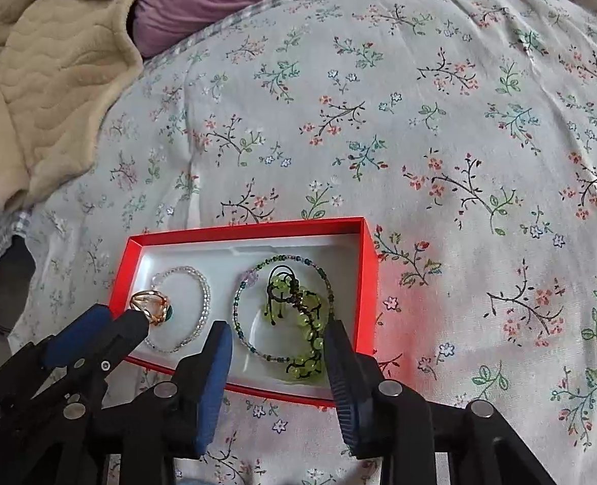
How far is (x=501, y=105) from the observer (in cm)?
19.6

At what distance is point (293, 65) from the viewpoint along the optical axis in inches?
10.82

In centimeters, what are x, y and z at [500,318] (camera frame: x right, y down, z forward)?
(11.8, 4.3, 15.1)

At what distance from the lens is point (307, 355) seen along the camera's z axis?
156 millimetres

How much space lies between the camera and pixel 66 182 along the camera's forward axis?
41.8cm

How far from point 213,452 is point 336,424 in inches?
3.50

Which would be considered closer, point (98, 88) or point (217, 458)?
point (217, 458)

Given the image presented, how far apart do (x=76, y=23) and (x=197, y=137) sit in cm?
59.5

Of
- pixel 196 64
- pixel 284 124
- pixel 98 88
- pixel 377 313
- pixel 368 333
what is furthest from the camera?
pixel 98 88

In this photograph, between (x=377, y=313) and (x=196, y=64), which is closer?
(x=377, y=313)

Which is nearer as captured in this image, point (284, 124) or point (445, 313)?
point (445, 313)

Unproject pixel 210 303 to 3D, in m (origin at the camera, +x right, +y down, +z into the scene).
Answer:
(-0.057, 0.039, 0.195)

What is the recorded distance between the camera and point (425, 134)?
0.216 meters

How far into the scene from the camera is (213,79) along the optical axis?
0.307 meters

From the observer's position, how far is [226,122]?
0.296m

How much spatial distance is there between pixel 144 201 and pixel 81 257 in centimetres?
13.3

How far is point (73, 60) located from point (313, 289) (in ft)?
2.027

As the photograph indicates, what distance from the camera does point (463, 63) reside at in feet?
0.718

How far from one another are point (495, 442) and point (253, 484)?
16.6 cm

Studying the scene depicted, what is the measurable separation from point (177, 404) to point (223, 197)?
0.716 feet

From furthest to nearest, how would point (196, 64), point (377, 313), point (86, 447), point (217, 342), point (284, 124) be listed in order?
1. point (196, 64)
2. point (284, 124)
3. point (377, 313)
4. point (217, 342)
5. point (86, 447)

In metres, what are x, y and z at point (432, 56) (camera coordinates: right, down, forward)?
(0.124, -0.170, 0.231)

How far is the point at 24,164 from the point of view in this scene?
1.617 feet
